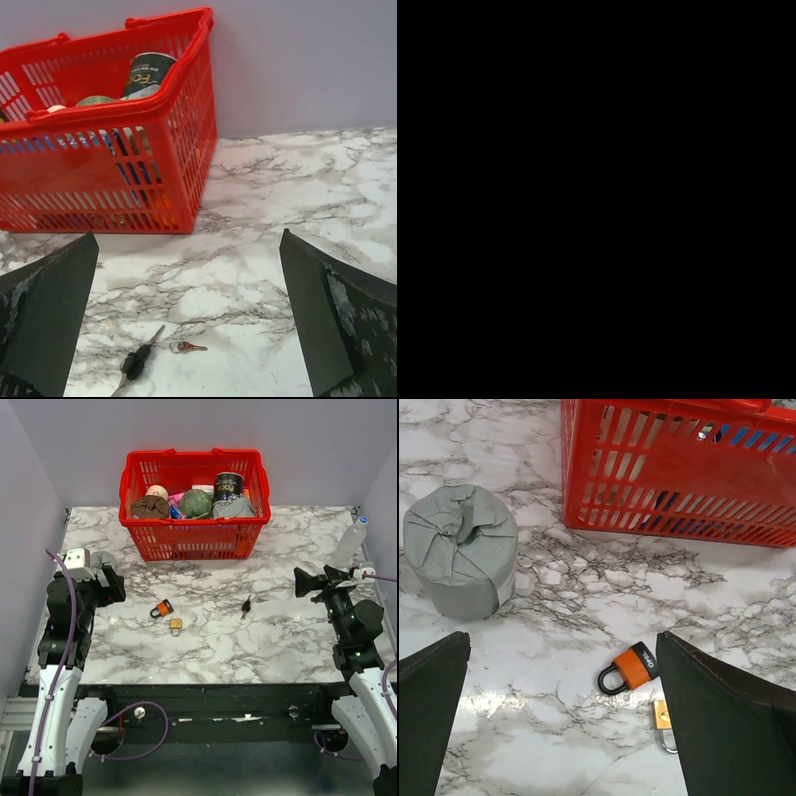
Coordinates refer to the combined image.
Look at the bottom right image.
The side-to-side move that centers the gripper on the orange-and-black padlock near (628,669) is 6.7 cm to the right.
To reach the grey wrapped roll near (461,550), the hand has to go left.
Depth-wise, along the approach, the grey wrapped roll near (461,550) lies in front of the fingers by 13.8 cm.
